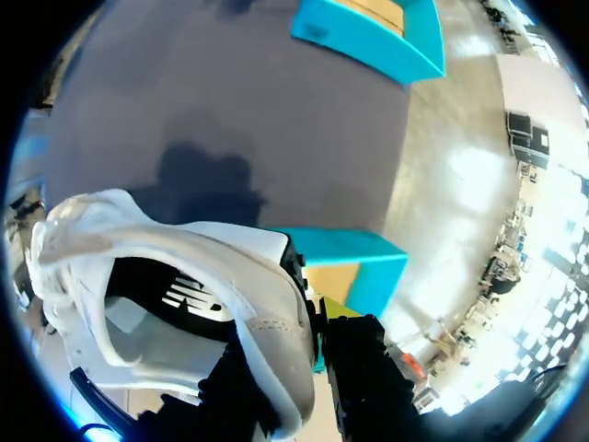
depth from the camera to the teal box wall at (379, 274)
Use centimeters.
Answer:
About 43.6 centimeters.
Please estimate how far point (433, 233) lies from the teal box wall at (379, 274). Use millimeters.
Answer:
Around 2050 millimeters.
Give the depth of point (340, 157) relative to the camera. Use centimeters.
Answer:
About 38.2 centimeters.
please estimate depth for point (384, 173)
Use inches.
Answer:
That's 17.1 inches.
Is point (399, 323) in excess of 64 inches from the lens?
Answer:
yes
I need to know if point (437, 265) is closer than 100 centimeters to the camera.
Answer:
no
